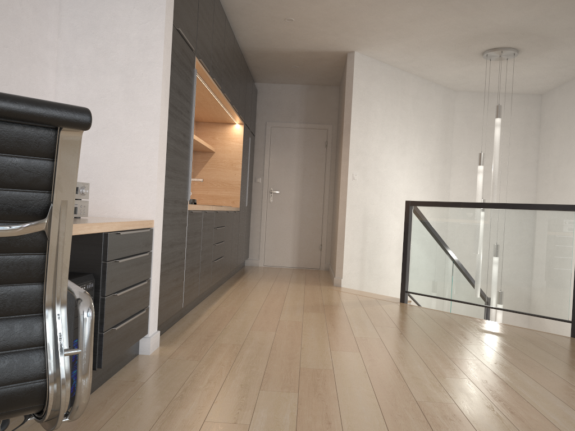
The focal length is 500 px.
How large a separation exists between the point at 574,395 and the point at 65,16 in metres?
3.34

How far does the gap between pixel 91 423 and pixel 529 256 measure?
347cm

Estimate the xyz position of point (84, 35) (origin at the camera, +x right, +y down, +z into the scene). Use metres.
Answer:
(-1.13, -1.00, 2.78)

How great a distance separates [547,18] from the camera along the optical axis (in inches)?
177

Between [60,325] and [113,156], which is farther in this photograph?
[113,156]

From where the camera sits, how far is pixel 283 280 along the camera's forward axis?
19.6 ft

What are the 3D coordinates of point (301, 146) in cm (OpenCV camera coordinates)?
(21, -102, 730)

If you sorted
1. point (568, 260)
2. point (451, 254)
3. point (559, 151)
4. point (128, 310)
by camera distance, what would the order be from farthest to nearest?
point (559, 151), point (451, 254), point (568, 260), point (128, 310)

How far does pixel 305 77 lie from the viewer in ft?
22.7

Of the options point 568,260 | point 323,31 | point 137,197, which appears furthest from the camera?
point 323,31

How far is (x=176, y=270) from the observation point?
3296mm

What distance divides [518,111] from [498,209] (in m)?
3.62

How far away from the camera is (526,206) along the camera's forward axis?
403 cm

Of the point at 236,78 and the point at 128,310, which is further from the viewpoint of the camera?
the point at 236,78

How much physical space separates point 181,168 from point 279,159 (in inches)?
162

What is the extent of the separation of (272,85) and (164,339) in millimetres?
5027

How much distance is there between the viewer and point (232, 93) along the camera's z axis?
5153 mm

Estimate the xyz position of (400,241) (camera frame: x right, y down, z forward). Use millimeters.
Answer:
(1454, 330, 6431)

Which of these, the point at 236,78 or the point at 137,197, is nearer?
the point at 137,197

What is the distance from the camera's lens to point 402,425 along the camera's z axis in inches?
79.1

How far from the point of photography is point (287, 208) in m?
7.32

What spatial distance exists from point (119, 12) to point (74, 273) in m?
1.53

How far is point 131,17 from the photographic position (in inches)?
109
